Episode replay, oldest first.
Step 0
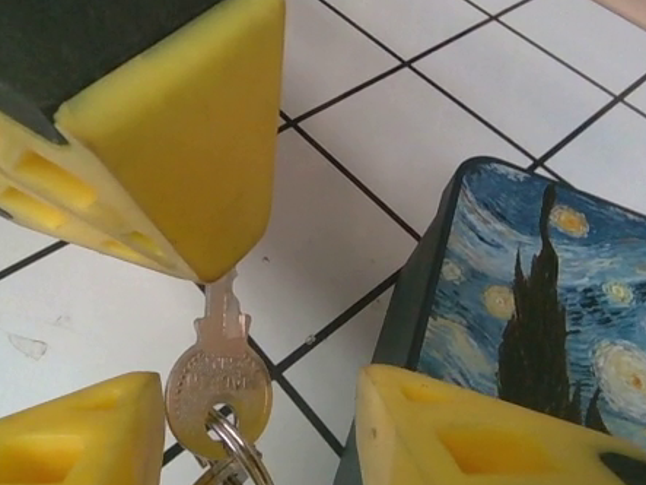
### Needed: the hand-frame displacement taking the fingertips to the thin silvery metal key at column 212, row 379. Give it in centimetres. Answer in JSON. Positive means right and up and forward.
{"right_cm": -0.7, "up_cm": 0.5, "forward_cm": 0.0}

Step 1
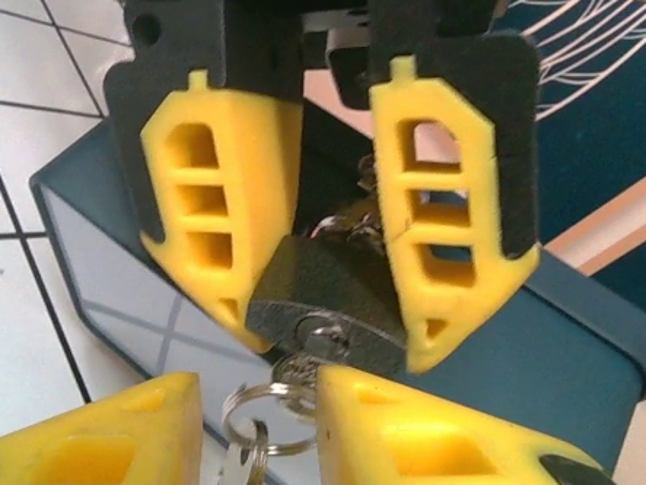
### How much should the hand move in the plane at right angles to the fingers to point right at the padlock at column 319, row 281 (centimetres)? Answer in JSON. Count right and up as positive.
{"right_cm": 1.3, "up_cm": 0.1}

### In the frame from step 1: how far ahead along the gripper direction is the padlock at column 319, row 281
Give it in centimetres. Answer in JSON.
{"value_cm": 3.0}

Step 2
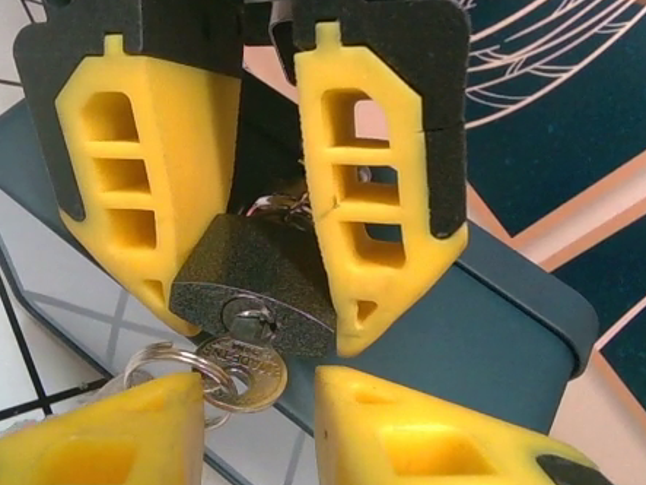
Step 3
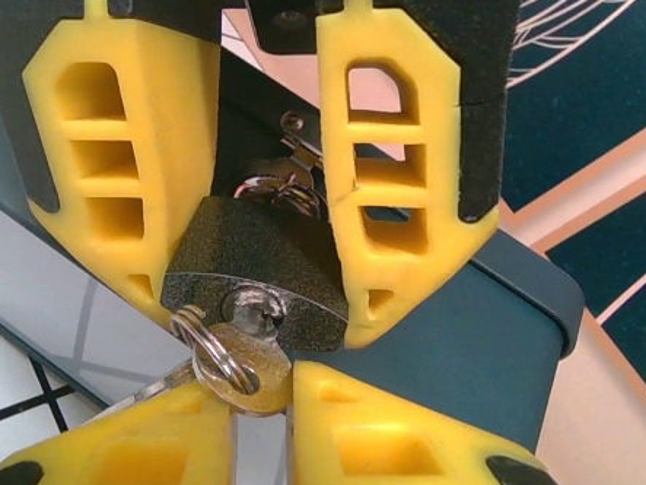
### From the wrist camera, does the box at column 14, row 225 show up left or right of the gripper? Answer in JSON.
{"value": "left"}

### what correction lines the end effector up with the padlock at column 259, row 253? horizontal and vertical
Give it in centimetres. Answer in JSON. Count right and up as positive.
{"right_cm": 0.1, "up_cm": 1.6}

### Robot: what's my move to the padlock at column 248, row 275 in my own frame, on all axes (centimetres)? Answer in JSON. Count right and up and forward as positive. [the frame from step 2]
{"right_cm": -0.1, "up_cm": 0.9, "forward_cm": 2.1}

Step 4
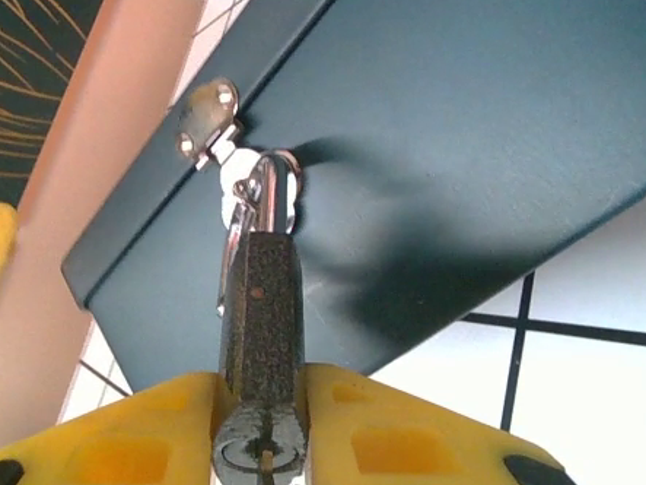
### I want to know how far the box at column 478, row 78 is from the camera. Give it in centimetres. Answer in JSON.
{"value_cm": 9.3}

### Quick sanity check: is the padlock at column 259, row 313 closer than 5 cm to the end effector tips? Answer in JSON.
{"value": true}

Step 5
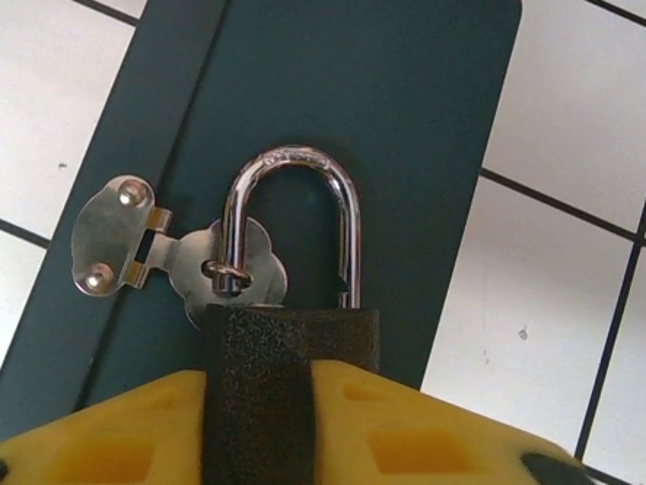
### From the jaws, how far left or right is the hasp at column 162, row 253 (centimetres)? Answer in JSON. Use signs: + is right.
{"right_cm": -1.7}

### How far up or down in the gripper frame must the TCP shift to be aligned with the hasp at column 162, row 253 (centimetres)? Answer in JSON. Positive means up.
{"up_cm": 1.4}

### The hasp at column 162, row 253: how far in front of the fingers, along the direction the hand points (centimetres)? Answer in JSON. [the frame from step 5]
{"value_cm": 2.1}

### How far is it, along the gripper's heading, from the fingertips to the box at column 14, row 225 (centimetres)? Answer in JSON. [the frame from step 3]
{"value_cm": 4.8}

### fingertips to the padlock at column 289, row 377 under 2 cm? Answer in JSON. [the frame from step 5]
{"value": true}

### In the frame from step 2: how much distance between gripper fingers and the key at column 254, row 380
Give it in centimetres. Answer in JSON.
{"value_cm": 1.8}

